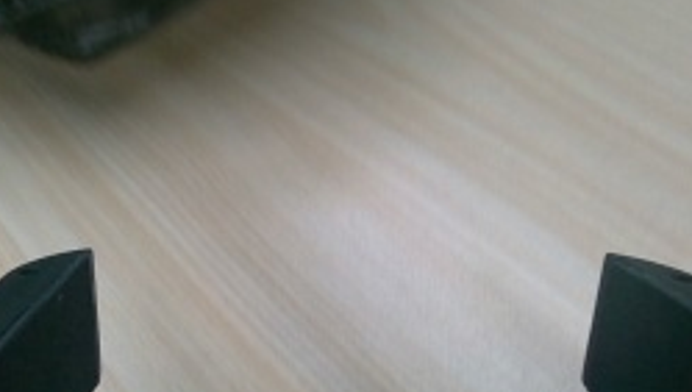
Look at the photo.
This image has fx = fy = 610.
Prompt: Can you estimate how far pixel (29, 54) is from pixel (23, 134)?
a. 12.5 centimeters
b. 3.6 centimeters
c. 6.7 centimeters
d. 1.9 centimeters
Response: b

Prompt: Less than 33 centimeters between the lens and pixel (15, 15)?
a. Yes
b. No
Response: a

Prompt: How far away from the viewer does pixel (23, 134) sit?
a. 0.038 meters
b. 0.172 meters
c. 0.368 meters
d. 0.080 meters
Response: b

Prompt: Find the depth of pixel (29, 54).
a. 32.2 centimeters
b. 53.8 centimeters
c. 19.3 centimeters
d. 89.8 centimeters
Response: c

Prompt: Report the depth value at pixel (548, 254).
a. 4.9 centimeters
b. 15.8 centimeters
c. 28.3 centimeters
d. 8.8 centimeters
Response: b

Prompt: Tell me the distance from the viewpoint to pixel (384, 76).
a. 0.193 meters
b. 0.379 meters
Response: a

